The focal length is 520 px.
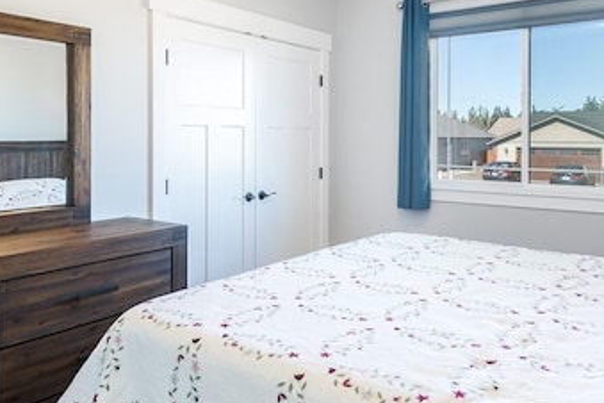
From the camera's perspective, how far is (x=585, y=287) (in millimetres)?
1955

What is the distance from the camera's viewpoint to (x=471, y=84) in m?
3.70

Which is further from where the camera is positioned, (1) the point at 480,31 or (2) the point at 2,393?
(1) the point at 480,31

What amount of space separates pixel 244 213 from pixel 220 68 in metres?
0.99

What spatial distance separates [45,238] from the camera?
7.61 feet

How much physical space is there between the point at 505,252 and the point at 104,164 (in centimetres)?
209

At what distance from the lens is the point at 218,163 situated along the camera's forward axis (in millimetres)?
3401

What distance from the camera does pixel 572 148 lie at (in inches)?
131

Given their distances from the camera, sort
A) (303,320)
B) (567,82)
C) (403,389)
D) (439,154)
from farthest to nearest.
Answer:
(439,154) > (567,82) > (303,320) > (403,389)

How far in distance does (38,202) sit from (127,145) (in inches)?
21.8

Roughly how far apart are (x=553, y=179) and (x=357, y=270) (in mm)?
1905

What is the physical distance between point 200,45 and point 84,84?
84cm

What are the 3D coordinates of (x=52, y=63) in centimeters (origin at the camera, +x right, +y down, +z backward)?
(-119, -67, -253)

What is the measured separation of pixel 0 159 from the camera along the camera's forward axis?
240 cm

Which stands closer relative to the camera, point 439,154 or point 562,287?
point 562,287

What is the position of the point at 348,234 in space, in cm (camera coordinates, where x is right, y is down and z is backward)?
(39, 26, -435)

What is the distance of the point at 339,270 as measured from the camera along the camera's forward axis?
7.41 feet

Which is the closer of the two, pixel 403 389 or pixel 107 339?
pixel 403 389

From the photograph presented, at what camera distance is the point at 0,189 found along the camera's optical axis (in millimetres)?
2397

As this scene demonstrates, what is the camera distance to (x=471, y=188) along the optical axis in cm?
368

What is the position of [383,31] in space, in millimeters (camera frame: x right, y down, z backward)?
(653, -1351, -3969)

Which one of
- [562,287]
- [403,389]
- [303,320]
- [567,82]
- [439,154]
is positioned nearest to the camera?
[403,389]

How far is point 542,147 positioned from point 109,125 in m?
2.73
